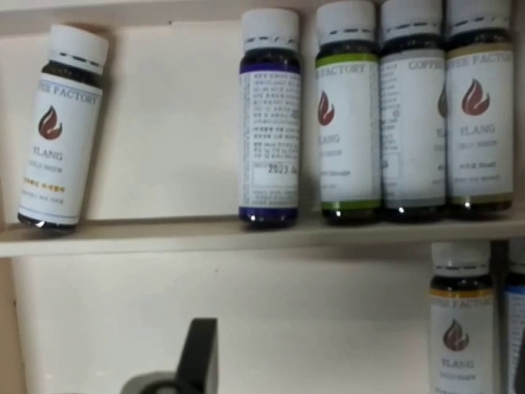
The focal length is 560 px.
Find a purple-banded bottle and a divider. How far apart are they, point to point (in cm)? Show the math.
Purple-banded bottle: pixel (269, 139), depth ≈ 21.1 cm
Divider: pixel (201, 235), depth ≈ 22.0 cm
Gap across the image ≈ 4.4 cm
Depth gap = 22.0 − 21.1 = 0.9 cm
Straight-line distance = √(gap across the image² + depth gap²) = √(4.4² + 0.9²) = 4.5 cm
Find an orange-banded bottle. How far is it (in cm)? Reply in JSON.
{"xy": [462, 361], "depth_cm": 22.0}
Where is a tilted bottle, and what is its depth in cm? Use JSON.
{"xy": [61, 130], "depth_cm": 21.7}
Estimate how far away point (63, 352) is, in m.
0.26
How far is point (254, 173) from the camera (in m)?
0.21
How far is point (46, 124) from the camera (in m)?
0.22
